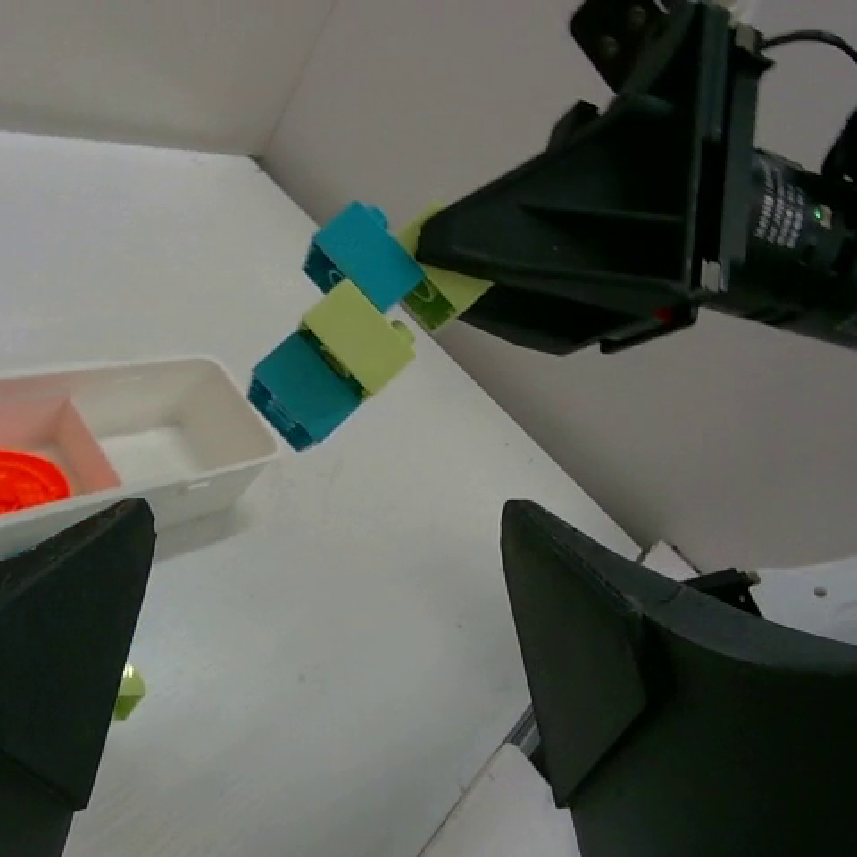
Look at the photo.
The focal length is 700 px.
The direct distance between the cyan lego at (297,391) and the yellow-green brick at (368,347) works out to 1.0 inches.
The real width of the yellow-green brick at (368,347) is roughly 0.8 inches.
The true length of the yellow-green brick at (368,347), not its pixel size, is 1.2 inches.
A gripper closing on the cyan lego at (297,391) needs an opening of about 1.1 inches.
